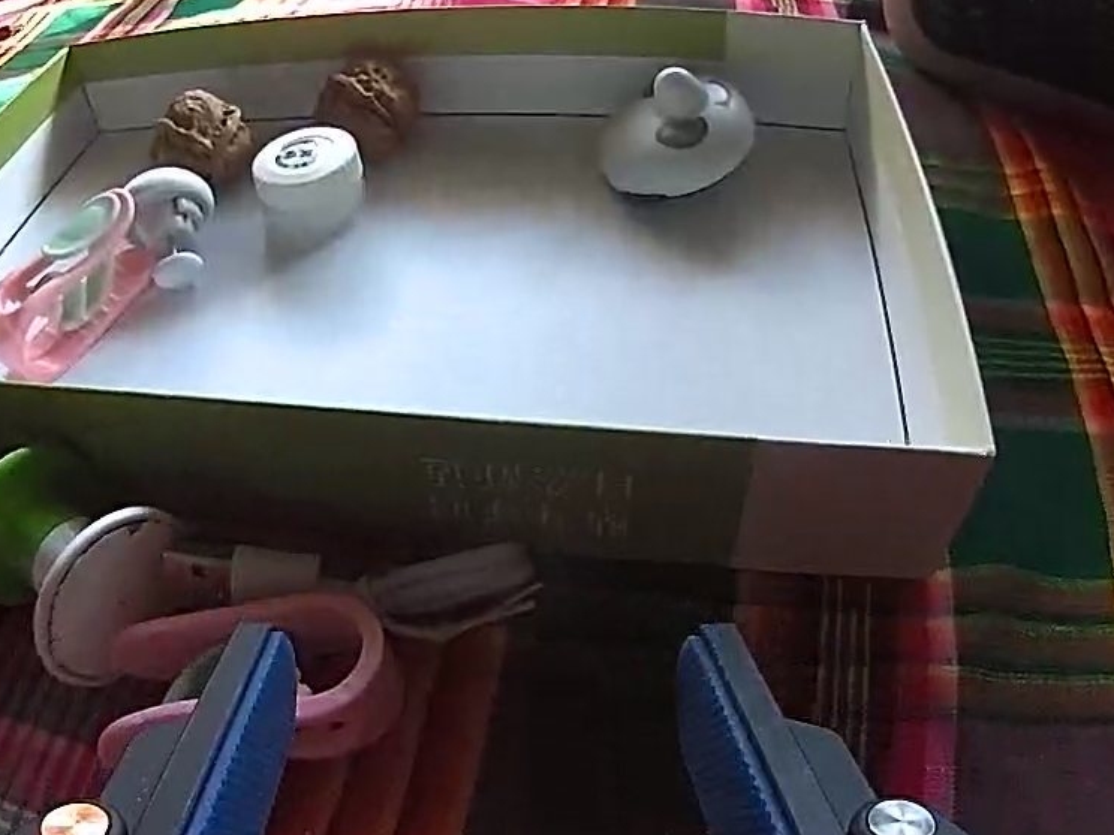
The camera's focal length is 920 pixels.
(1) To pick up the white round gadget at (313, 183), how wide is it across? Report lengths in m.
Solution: 0.026 metres.
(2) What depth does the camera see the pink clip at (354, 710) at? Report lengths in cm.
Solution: 12.8 centimetres.
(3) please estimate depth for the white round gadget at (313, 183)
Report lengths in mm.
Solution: 212 millimetres.
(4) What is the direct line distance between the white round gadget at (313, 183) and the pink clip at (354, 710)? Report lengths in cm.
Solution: 13.0 centimetres.
